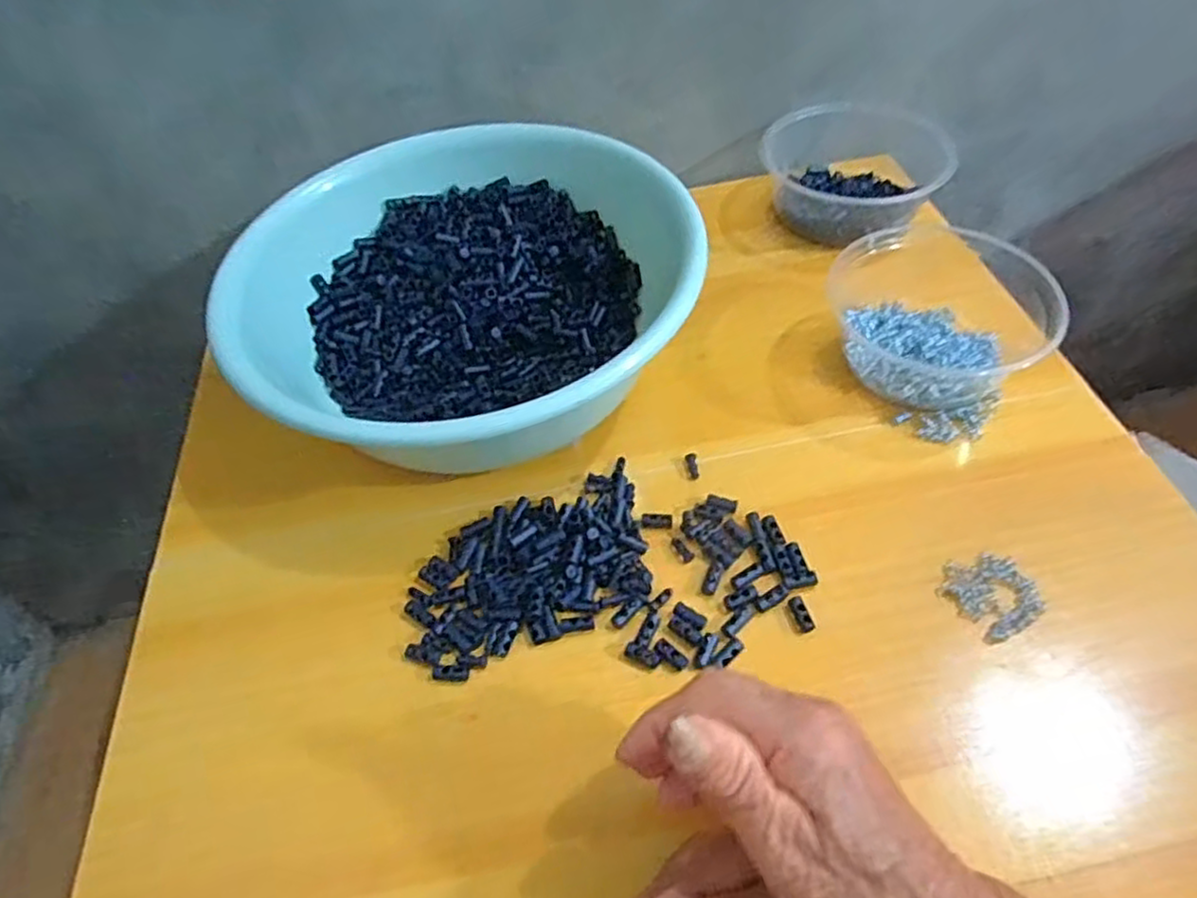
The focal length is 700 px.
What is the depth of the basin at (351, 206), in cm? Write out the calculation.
Endpoints: (207, 298), (699, 298)
True size ≈ 33.2 cm
Apparent size = 699 − 207 = 492 px
Depth = focal length × true size / apparent size = 700 × 33.2 / 492 = 47.2 cm
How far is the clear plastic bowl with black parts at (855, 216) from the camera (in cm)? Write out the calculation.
Endpoints: (763, 164), (958, 164)
True size ≈ 15.9 cm
Apparent size = 958 − 763 = 195 px
Depth = focal length × true size / apparent size = 700 × 15.9 / 195 = 57.1 cm
